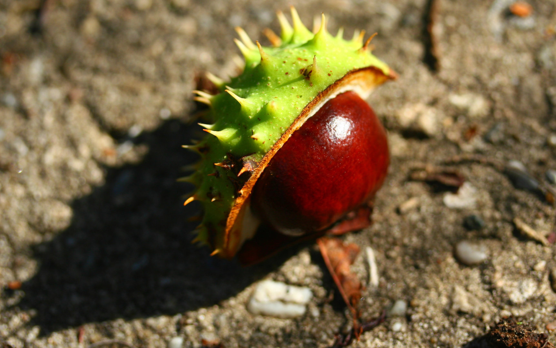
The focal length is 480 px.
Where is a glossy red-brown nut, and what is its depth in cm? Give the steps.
Position in the image: (323, 168)
Edge pixels: (270, 225), (375, 115)
Size in pixels = sqrt((375 - 270)^2 + (225 - 115)^2) = 152 px
Physical size ≈ 3.2 cm
Depth = focal length * physical size / size in pixels = 480 * 3.2 / 152 = 10.1 cm
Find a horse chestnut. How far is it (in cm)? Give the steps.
Position in the image: (289, 140)
Edge pixels: (231, 256), (342, 32)
Size in pixels = sqrt((342 - 231)^2 + (256 - 32)^2) = 250 px
Physical size ≈ 5.3 cm
Depth = focal length * physical size / size in pixels = 480 * 5.3 / 250 = 10.2 cm
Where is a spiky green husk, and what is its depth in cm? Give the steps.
Position in the image: (265, 111)
Edge pixels: (196, 239), (325, 26)
Size in pixels = sqrt((325 - 196)^2 + (239 - 26)^2) = 249 px
Physical size ≈ 5.2 cm
Depth = focal length * physical size / size in pixels = 480 * 5.2 / 249 = 10.0 cm
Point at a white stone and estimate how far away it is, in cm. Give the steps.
Position in the image: (279, 300)
Edge pixels: (249, 301), (310, 299)
Size in pixels = sqrt((310 - 249)^2 + (301 - 299)^2) = 61 px
Physical size ≈ 1.5 cm
Depth = focal length * physical size / size in pixels = 480 * 1.5 / 61 = 11.8 cm
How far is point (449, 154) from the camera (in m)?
0.13
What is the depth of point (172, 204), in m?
0.13
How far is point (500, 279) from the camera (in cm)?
11.4
